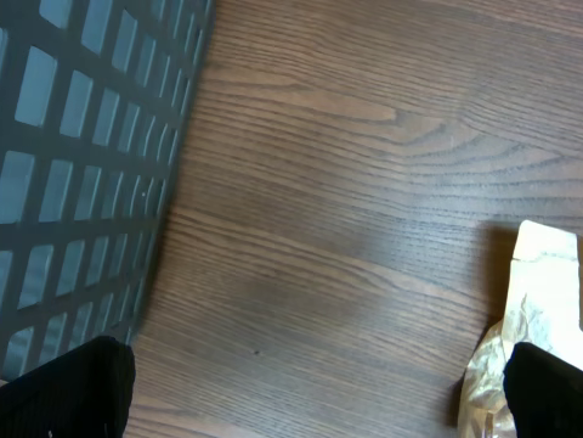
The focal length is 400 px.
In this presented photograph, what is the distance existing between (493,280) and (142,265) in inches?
10.46

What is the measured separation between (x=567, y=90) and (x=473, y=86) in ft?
0.235

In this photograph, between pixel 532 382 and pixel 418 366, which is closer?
pixel 532 382

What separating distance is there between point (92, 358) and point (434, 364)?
0.281 meters

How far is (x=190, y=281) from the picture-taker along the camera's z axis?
32.9 centimetres

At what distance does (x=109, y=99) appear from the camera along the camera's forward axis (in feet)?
0.638

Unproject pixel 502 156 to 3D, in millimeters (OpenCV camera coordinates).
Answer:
(163, -49, 296)

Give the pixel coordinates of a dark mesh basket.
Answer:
[40,170]

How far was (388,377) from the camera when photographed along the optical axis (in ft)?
1.016

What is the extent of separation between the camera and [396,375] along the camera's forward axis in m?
0.309

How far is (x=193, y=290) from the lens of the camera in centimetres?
32.9

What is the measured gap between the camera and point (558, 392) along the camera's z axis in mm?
73

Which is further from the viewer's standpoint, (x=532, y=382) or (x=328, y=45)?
(x=328, y=45)

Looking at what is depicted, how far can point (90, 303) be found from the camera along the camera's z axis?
0.727ft

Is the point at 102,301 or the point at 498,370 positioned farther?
the point at 498,370

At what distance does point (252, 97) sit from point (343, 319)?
0.192 m

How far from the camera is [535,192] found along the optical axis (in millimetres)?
293

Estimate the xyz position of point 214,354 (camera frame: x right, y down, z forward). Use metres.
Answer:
(-0.063, 0.111, 0.328)
